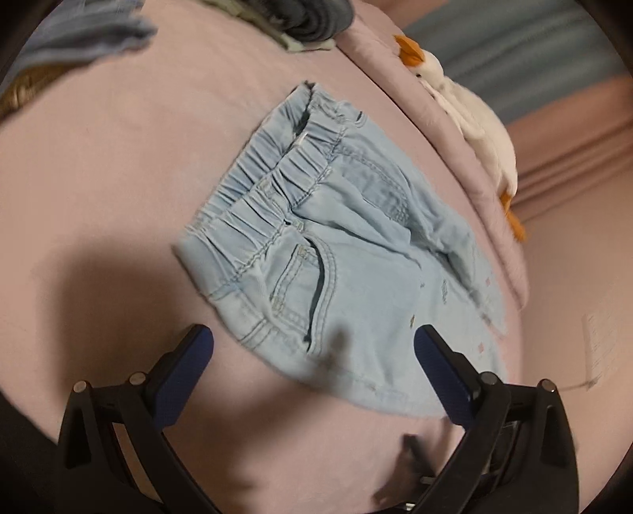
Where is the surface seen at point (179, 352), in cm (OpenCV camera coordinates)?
(-5.3, 3.7, 7.9)

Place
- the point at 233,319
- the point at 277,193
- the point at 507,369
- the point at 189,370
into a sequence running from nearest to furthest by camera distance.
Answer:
the point at 189,370, the point at 233,319, the point at 277,193, the point at 507,369

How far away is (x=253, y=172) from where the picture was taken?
0.468 ft

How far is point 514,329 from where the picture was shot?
604 mm

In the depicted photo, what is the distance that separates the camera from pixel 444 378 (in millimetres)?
78

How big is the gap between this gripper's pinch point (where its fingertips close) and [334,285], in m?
0.035

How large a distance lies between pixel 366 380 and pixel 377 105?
15.36 inches

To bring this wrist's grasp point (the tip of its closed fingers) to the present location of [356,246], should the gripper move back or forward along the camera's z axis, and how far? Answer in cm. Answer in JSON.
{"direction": "forward", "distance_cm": 5.2}

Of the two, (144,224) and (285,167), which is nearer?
(144,224)

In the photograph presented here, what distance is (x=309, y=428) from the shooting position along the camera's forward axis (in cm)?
12.4

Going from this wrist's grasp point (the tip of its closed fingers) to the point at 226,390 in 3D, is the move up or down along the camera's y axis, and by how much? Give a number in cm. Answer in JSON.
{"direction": "down", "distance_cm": 3.3}

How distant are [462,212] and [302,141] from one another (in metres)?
0.437

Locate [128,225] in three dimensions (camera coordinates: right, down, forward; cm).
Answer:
(-9.3, -1.6, 9.4)

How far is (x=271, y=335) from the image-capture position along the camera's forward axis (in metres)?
0.125

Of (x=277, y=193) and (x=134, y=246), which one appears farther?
(x=277, y=193)

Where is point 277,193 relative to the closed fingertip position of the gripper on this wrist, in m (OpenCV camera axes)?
(-0.023, -0.075, 0.014)

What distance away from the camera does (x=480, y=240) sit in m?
0.502

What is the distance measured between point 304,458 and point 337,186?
0.190 meters

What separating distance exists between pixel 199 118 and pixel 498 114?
1.425 m

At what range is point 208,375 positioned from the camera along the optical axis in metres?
0.102

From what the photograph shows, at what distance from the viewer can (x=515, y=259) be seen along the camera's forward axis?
2.119ft

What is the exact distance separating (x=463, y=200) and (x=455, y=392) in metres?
0.556

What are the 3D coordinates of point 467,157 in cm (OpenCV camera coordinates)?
(37.4, -24.9, 47.3)

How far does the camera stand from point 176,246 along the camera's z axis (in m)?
0.107

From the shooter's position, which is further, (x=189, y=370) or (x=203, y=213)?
(x=203, y=213)

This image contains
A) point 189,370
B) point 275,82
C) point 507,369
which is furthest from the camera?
point 507,369

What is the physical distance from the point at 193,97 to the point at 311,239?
13.9cm
